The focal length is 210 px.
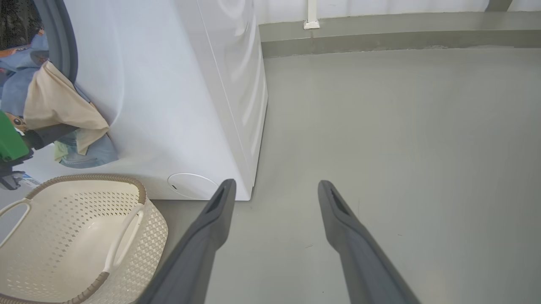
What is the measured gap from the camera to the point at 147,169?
377 millimetres

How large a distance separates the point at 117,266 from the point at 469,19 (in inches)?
54.15

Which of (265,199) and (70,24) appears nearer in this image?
(70,24)

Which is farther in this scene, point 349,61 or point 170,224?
point 349,61

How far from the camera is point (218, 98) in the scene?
269mm

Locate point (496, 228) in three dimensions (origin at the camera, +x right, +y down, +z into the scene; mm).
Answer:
(405, 136, 353)

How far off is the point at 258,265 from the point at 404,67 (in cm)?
80.2

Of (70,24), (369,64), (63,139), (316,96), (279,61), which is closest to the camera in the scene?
(70,24)

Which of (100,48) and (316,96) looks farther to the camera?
(316,96)

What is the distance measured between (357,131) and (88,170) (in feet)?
2.025

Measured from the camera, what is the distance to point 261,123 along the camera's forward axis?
0.566m

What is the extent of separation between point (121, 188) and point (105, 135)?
139 mm

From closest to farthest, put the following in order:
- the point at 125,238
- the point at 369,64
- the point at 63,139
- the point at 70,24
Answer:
the point at 70,24 → the point at 63,139 → the point at 125,238 → the point at 369,64

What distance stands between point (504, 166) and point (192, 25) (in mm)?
646

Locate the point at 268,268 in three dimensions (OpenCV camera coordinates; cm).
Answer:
(-0.4, 20.7, 36.8)

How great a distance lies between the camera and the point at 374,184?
0.447 metres

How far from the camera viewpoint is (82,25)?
0.210 meters

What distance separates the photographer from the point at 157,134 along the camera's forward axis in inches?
12.02

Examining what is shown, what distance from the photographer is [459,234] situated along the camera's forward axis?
1.173ft

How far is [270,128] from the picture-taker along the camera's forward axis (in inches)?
24.00

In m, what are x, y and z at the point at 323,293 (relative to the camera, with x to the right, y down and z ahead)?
(0.084, 0.228, 0.332)

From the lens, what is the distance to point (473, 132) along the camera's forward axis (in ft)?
1.649

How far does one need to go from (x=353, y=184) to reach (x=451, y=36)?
0.808 meters
